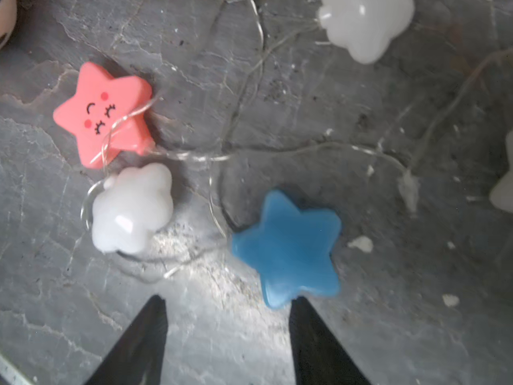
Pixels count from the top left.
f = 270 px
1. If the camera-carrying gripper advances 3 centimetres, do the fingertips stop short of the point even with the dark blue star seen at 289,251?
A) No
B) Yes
B) Yes
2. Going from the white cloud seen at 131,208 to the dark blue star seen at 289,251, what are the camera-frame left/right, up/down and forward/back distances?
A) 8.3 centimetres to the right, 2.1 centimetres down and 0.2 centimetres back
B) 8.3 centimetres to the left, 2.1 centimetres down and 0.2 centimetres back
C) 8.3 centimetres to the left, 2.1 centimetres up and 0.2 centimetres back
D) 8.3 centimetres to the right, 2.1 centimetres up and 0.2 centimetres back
A) 8.3 centimetres to the right, 2.1 centimetres down and 0.2 centimetres back
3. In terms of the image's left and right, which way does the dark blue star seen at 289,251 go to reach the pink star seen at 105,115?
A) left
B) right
A) left
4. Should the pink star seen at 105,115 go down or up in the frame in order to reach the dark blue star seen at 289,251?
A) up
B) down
B) down
